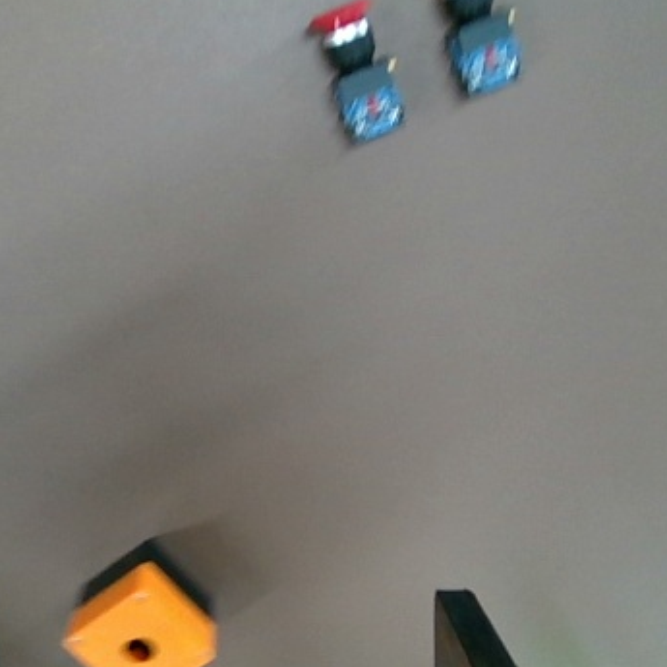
### Is the orange box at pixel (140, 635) positioned to the left or right of the gripper in this frame? Reply in plain English.
Left, I think.

### lateral delta fingertips to the red-capped
Answer in mm. Reply in plain English.
It comes to 64 millimetres right.

### If the end effector travels 200 millimetres straight along where it's pointed, does it stop short of the orange box?
yes

### How far to go forward till I'm level with the red-capped in mm? Reply in plain English.
292 millimetres forward.

### How far up or down in the gripper frame must the TCP shift to be aligned with the red-capped in mm? Reply in plain English.
Offset is 213 millimetres up.

